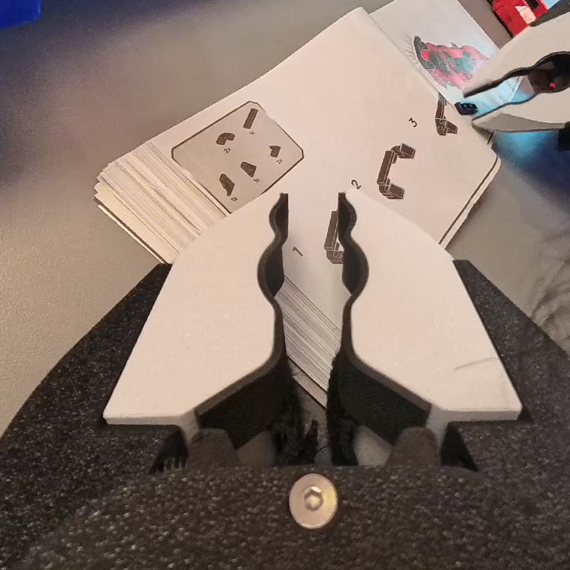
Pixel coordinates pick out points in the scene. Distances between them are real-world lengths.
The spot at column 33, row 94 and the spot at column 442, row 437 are 15.9 centimetres apart.
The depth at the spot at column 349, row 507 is 5.4 centimetres.
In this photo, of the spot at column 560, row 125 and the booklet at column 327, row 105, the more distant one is the spot at column 560, row 125.
